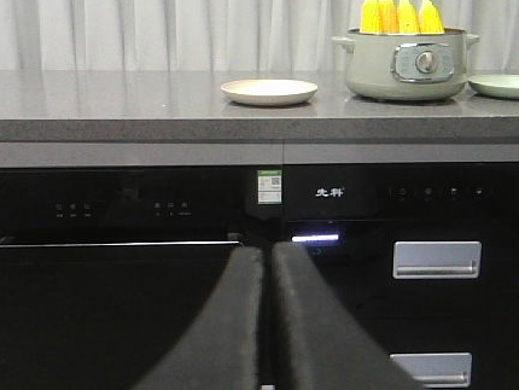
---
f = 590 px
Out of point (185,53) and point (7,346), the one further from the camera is point (185,53).
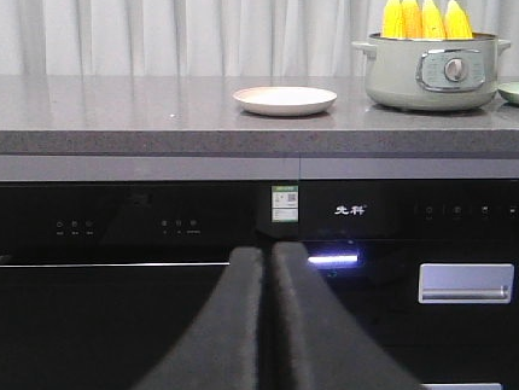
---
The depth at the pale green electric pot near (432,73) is 997mm.
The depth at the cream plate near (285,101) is 1080mm.
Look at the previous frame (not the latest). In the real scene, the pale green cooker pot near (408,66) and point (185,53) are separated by 718mm, point to point.
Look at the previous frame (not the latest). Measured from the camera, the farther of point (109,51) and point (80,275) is point (109,51).
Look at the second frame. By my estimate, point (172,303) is 1018mm from the camera.
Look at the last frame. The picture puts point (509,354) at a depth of 1092mm.
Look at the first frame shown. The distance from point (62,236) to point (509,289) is 834mm.
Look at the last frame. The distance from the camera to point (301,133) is 935mm.
